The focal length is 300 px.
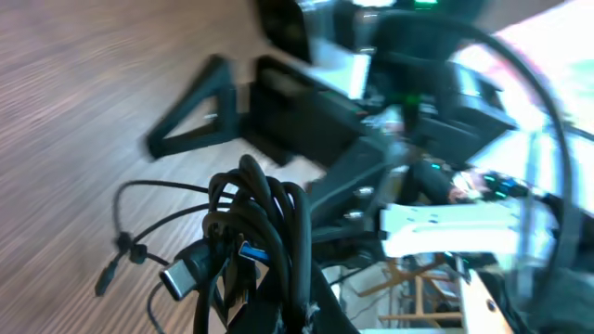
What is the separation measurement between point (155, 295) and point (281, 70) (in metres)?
0.28

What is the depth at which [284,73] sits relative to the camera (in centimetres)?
18.7

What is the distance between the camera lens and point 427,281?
2.57m

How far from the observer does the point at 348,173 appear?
15.0 centimetres

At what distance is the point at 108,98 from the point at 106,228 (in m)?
0.15

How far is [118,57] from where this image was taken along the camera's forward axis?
36.5cm

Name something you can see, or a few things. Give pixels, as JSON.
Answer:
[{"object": "cables", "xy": [270, 223]}, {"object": "flat plug", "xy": [186, 276]}]

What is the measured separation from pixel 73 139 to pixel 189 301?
0.21m

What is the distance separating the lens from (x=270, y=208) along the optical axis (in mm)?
89

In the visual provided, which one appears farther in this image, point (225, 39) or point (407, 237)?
point (225, 39)

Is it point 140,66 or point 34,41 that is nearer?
point 34,41

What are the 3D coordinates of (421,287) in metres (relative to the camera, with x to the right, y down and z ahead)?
(1.078, 1.035, 2.596)

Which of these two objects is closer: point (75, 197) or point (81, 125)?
point (75, 197)

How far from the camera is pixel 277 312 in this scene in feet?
0.20

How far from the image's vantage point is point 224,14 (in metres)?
0.56

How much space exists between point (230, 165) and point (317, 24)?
0.34m

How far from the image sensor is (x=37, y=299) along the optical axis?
0.809ft

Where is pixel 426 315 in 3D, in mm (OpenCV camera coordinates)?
(999, 1147, 2313)
